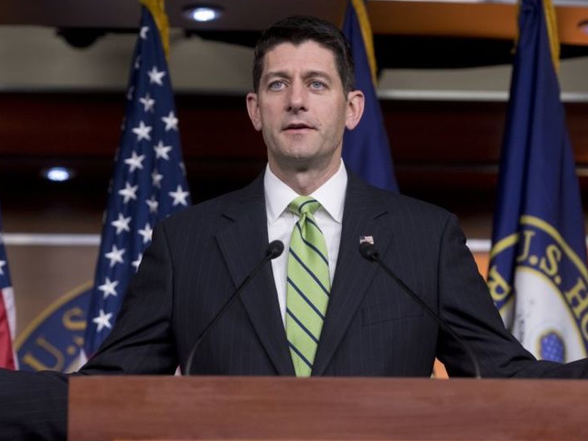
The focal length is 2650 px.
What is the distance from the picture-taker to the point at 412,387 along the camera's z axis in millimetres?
3645

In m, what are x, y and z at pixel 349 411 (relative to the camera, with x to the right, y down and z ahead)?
(0.08, 0.26, 3.63)

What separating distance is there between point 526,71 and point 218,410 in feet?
16.0

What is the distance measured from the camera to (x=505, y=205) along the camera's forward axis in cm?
818

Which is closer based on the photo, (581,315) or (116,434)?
(116,434)

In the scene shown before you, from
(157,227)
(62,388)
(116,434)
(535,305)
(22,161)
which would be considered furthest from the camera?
(22,161)

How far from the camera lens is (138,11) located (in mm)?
8763

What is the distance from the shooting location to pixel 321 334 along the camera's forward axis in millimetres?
4724

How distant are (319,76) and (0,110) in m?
5.55

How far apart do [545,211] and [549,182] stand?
4.2 inches

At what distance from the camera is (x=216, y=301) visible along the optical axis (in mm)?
4906

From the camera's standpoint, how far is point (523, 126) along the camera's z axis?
8.34m

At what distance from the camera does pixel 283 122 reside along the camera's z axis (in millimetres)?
5112

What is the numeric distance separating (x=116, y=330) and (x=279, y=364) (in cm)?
48

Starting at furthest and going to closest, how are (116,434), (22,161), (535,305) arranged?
(22,161) > (535,305) > (116,434)

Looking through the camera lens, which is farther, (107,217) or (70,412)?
(107,217)

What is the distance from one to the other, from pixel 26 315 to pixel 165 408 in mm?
7106

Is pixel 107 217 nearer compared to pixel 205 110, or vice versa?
pixel 107 217

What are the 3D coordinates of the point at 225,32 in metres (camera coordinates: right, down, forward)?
(-0.28, -0.77, 10.90)

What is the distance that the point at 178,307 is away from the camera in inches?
197

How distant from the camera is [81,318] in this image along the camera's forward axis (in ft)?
35.0

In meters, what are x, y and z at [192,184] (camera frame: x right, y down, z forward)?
(-0.42, -0.15, 10.86)

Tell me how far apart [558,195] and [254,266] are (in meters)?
3.44
